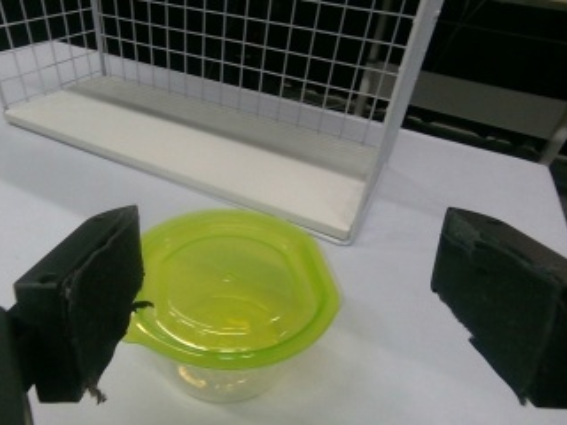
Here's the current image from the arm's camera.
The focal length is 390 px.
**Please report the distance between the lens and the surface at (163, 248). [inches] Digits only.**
7.8

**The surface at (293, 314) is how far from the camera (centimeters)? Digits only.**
18.0

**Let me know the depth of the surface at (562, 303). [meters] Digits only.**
0.067

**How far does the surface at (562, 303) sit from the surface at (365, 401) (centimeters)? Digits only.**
16.8

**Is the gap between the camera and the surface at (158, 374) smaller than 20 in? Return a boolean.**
True

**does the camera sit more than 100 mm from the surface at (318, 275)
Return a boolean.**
True

